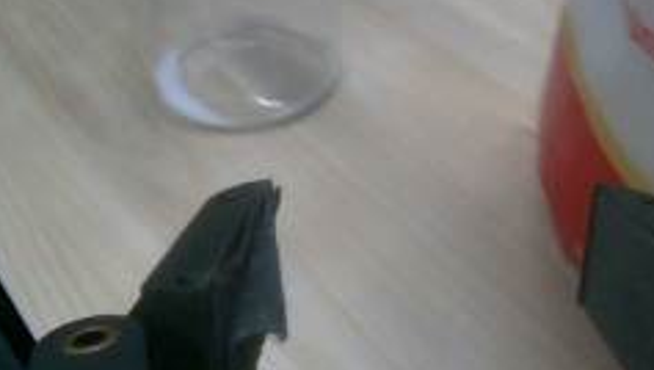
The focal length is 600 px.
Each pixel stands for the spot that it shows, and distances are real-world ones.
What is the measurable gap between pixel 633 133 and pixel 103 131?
0.628ft

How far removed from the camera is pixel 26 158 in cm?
23.3

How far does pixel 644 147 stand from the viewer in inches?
4.85

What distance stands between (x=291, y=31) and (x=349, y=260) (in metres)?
0.08

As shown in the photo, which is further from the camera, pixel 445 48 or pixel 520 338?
pixel 445 48

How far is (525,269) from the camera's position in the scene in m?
0.19

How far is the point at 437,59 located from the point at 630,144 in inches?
5.47

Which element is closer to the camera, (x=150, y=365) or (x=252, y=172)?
(x=150, y=365)

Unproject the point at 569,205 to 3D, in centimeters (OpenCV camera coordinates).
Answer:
(6.8, 0.6, 16.2)

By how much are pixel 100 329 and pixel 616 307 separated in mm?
69

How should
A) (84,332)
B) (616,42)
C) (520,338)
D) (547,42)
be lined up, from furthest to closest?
(547,42), (520,338), (616,42), (84,332)

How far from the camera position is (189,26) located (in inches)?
7.90

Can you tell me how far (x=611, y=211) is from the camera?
0.09m

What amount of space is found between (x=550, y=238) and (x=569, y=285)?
0.02 m

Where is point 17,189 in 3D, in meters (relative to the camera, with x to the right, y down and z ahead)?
(-0.110, 0.001, 0.223)

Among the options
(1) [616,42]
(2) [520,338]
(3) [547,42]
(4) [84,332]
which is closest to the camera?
(4) [84,332]

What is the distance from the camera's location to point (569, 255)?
17.4 cm

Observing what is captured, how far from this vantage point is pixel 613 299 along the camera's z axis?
0.276ft

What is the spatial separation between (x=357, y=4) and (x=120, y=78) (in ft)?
0.37

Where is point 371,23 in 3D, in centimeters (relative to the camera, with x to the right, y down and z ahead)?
(2.1, -7.5, 27.8)

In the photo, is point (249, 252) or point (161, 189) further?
point (161, 189)

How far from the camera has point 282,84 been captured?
0.23 metres

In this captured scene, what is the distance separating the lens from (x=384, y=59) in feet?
0.85
